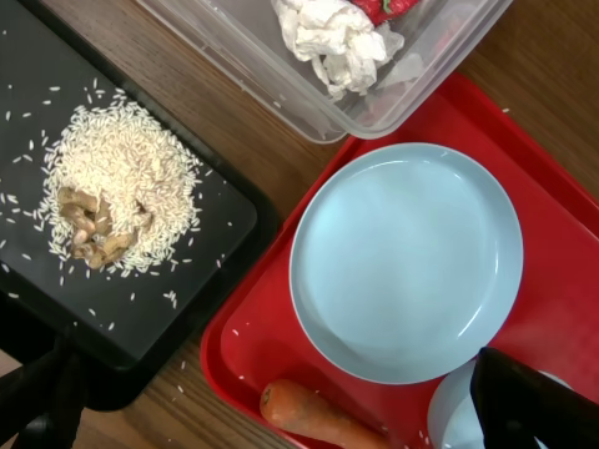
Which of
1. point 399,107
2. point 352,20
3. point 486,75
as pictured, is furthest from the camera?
point 486,75

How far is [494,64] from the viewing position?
1.072 feet

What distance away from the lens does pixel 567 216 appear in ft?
1.150

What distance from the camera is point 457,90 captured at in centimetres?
31.1

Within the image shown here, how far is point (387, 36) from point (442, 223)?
14.7cm

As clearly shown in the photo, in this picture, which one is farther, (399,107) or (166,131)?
(166,131)

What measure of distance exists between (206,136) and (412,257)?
18.5cm

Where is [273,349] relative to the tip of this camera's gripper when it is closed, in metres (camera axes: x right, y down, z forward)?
(-0.015, 0.065, 0.225)

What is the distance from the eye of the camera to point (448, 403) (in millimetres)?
326

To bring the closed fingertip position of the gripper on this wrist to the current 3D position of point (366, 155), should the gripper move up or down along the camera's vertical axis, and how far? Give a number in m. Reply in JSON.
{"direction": "up", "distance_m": 0.084}

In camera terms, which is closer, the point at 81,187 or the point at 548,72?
the point at 81,187

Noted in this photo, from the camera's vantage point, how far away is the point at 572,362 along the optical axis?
0.370 m

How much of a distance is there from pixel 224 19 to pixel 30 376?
172 millimetres

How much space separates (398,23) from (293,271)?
0.194 metres

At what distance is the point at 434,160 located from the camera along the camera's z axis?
0.315 m

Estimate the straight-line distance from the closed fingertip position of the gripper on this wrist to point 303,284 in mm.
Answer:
218

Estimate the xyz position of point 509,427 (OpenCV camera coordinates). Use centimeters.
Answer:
(4.3, 4.1, 8.4)

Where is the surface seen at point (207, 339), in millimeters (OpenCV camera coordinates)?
(-69, 86, 299)

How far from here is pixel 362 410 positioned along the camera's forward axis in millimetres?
340

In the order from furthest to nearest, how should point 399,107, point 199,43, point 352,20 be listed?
1. point 199,43
2. point 352,20
3. point 399,107

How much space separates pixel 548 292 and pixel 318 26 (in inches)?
11.43

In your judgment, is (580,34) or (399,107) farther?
(580,34)

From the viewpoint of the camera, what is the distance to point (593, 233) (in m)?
0.357

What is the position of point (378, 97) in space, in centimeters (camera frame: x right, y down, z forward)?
(4.9, -7.8, 25.3)

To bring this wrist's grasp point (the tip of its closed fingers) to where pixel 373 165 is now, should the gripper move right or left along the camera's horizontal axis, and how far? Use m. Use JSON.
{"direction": "right", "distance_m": 0.062}

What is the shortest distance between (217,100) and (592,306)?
0.363 meters

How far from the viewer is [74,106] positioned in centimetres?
27.3
